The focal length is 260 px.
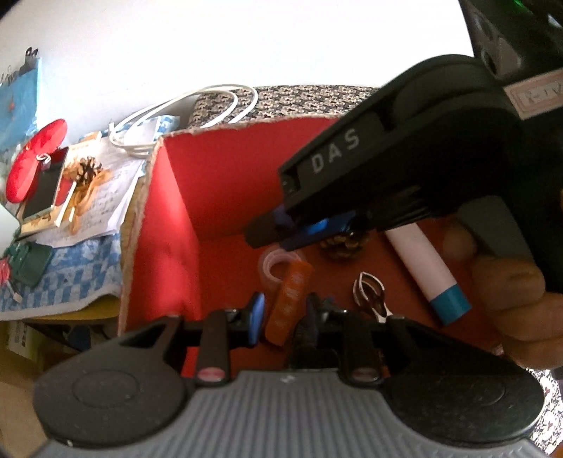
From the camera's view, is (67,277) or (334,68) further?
(334,68)

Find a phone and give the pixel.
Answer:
(44, 190)

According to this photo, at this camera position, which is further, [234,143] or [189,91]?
[189,91]

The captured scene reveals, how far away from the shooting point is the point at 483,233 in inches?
2.98

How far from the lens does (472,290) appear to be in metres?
0.226

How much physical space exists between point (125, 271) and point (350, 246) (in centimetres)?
18.5

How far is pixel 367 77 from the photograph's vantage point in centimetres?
53.6

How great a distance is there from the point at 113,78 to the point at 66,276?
45.1 cm

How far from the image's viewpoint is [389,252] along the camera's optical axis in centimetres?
25.7

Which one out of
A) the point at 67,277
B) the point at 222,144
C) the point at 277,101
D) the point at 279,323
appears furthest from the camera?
the point at 277,101

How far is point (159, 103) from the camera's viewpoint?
48.6 centimetres

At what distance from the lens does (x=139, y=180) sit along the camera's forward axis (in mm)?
342

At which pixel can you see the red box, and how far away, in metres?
[183,197], 0.213 metres

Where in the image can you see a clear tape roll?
(275, 260)

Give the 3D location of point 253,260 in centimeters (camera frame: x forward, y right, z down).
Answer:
(25.2, -3.5, 2.6)

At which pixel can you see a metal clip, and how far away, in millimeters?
(369, 294), 219 millimeters

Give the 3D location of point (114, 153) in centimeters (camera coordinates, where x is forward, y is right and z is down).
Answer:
(38.1, -31.7, -14.6)

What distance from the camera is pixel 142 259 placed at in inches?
4.46

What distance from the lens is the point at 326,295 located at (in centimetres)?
23.0

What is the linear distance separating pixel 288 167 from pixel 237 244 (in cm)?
18.4

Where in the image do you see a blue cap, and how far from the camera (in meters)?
[451,304], 0.206 meters

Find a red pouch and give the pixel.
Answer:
[33,160]

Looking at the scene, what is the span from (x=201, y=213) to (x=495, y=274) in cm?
22.7
